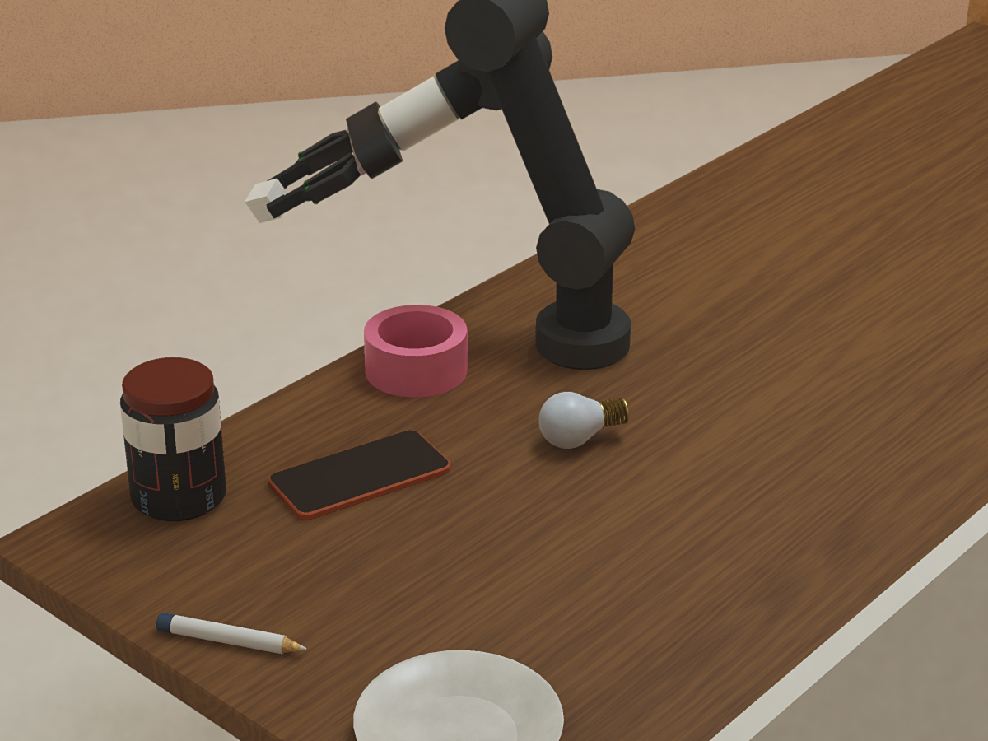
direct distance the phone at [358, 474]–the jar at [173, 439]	0.19 m
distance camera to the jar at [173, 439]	1.70 m
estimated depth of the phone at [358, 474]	1.81 m
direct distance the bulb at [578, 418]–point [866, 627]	0.47 m
